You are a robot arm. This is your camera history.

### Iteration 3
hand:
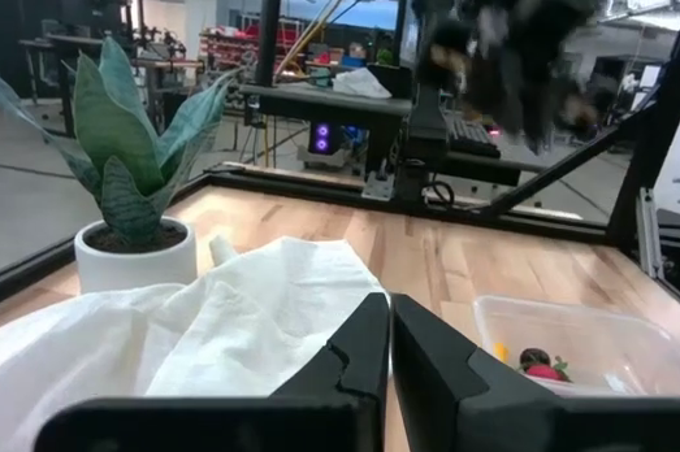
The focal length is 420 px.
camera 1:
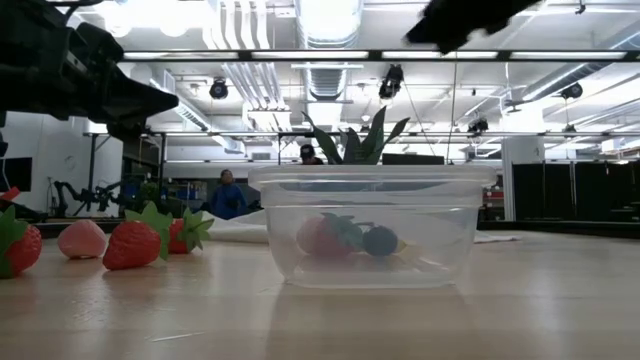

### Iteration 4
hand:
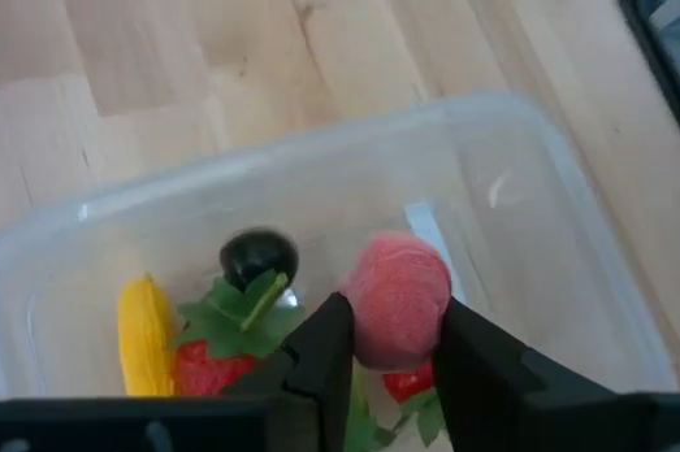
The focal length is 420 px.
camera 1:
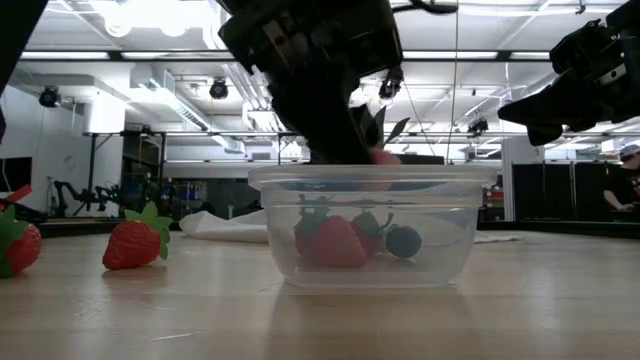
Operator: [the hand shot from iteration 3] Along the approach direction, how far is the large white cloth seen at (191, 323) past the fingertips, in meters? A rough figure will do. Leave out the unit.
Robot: 0.20
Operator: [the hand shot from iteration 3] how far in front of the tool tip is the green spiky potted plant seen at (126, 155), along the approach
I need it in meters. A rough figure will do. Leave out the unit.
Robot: 0.22
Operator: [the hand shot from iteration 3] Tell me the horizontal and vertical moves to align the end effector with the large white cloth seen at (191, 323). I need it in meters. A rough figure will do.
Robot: 0.14 to the left; 0.12 down
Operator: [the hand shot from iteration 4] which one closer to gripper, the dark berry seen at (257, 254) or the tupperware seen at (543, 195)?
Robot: dark berry
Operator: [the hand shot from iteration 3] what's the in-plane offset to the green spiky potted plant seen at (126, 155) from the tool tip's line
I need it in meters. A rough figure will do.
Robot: 0.18 to the left; 0.01 up
